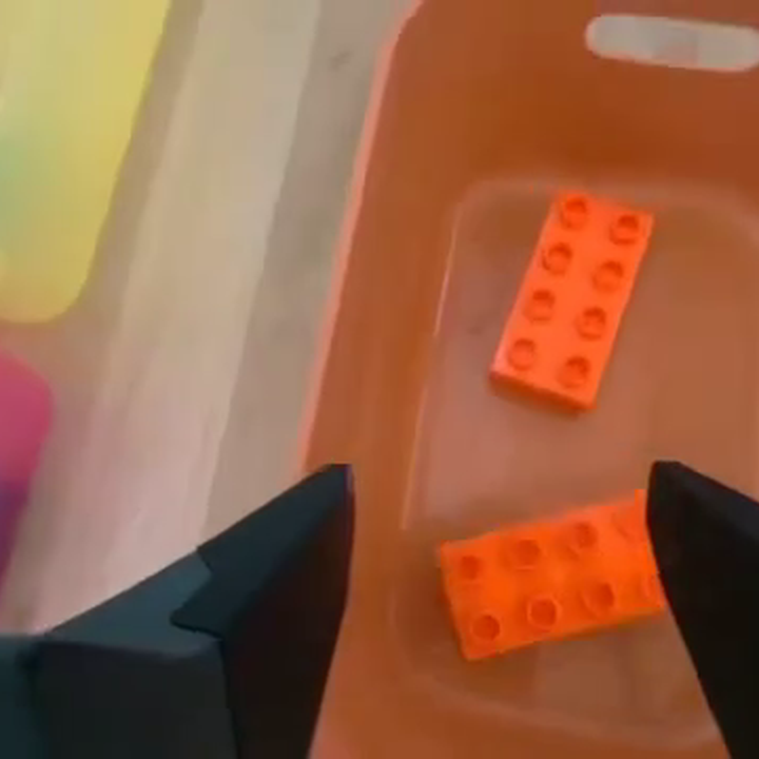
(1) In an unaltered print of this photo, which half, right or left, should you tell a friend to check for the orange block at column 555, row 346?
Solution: right
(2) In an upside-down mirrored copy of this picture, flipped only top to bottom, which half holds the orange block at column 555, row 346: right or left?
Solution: right
